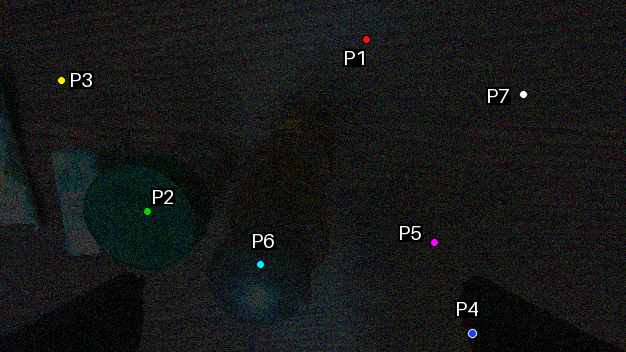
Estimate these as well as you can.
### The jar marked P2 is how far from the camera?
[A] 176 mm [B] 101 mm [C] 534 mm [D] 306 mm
A

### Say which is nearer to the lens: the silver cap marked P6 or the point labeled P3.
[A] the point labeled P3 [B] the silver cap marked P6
B

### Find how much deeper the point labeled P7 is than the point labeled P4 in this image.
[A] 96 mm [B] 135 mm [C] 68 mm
B

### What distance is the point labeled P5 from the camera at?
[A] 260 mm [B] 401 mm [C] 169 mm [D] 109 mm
A

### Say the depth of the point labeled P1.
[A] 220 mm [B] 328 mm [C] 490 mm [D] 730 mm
A

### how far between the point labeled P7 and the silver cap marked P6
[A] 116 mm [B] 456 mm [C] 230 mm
C

